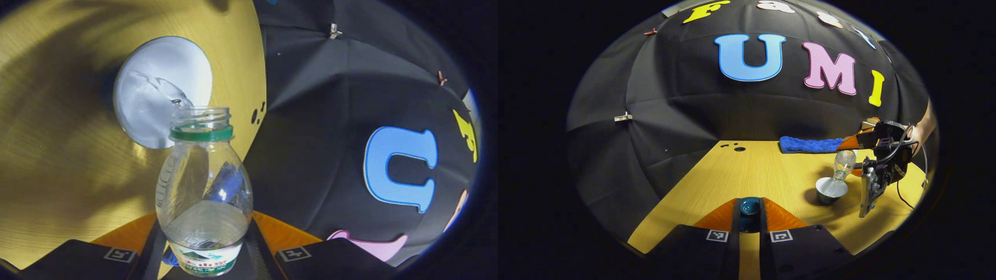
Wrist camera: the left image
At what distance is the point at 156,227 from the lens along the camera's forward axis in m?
0.097

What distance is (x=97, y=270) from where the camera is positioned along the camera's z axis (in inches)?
1.50

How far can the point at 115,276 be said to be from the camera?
0.039 metres

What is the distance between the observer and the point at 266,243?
0.293 ft

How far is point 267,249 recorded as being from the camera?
3.31 inches

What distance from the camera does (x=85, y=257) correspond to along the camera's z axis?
4.3 centimetres

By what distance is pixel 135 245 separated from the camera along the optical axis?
0.071 metres

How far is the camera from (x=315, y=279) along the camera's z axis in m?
0.053
